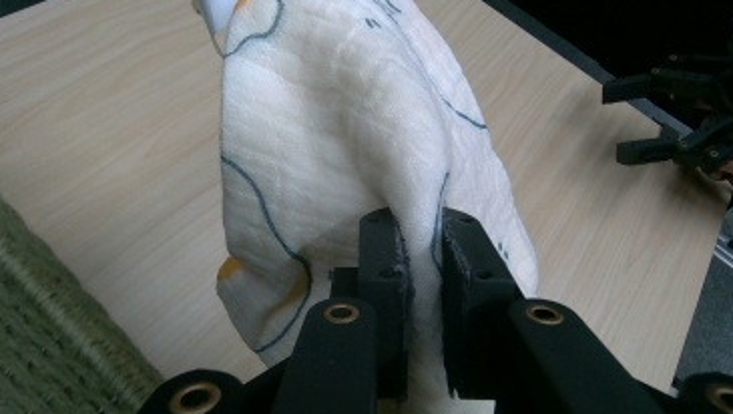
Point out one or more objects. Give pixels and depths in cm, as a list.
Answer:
- cloth (354, 139): 9.9 cm

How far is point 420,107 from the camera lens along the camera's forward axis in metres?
0.095

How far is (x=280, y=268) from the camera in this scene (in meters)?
0.113

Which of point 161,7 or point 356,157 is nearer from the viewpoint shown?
point 356,157

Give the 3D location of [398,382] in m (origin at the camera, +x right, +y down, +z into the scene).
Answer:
(0.006, 0.033, 0.080)

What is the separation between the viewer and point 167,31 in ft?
1.288

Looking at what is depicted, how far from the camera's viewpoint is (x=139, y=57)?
0.372m

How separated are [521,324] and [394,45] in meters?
0.067

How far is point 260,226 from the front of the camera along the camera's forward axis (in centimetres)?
10.6

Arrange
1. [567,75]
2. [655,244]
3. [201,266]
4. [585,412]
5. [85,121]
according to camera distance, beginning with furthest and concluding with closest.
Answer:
[567,75] → [655,244] → [85,121] → [201,266] → [585,412]

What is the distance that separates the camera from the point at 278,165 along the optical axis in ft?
0.338

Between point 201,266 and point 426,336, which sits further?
point 201,266

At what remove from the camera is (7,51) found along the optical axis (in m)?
0.349

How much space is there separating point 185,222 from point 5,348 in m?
0.121

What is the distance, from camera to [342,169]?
10.3 centimetres

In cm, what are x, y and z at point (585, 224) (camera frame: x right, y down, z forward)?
(19.9, 1.6, 39.0)

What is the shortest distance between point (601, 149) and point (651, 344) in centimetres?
19.8

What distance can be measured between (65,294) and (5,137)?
20.6 cm
